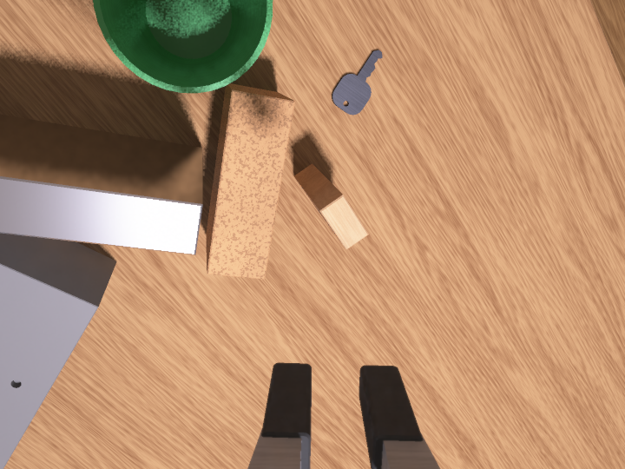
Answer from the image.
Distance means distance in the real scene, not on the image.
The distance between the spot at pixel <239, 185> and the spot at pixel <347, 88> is 120 millimetres.
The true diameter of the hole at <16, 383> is 6 millimetres.
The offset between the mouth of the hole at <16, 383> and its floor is 5 millimetres.
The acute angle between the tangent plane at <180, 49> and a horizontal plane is 0°.
